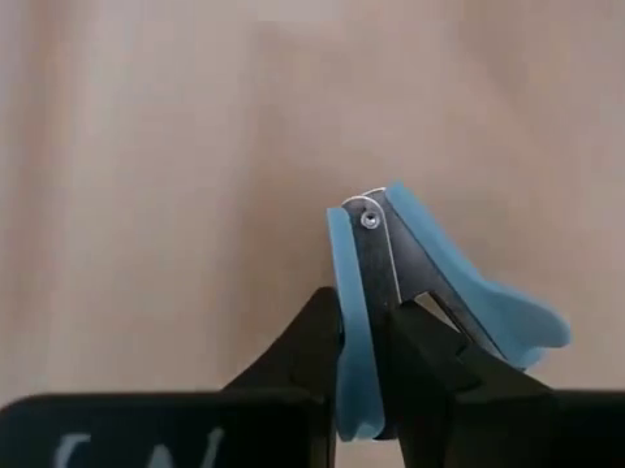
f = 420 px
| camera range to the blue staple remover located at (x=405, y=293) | 9.5 cm. |
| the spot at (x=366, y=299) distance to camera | 9.4 cm. |
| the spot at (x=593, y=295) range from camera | 11.4 cm. |
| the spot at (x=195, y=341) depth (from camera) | 10.7 cm. |
